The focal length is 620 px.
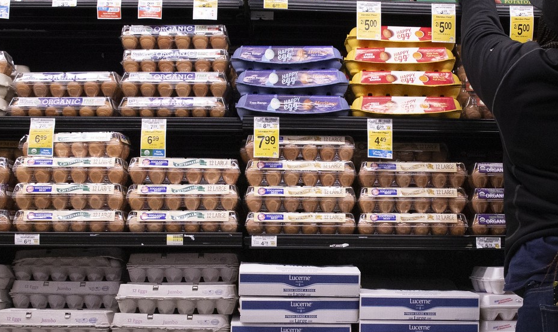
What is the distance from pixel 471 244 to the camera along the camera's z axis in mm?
2529

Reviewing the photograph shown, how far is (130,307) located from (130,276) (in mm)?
141

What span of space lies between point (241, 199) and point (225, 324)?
558 mm

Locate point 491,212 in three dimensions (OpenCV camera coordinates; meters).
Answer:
(0.91, 0.20, 2.59)

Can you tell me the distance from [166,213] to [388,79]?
109 centimetres

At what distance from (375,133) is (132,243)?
1099 mm

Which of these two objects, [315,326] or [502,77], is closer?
[502,77]

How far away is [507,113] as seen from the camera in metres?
1.67

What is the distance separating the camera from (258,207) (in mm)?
2595

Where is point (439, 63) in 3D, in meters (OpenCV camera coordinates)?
(0.70, -0.45, 2.68)

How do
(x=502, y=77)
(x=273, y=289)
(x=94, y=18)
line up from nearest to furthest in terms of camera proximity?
1. (x=502, y=77)
2. (x=273, y=289)
3. (x=94, y=18)

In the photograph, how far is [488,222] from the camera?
256 cm

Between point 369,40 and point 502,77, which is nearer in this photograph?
point 502,77

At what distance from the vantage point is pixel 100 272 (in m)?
2.81

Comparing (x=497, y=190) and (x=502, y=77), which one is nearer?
(x=502, y=77)

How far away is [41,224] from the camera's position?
8.64 feet

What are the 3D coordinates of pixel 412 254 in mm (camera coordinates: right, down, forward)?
(679, 450, 3121)

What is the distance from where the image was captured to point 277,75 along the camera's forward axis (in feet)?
8.77

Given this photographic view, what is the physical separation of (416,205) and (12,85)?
1.87 m

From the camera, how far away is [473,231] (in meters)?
2.57

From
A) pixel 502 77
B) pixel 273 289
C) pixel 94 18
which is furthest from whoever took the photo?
pixel 94 18

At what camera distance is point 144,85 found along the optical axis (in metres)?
2.74

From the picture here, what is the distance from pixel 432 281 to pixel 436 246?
1.12 ft
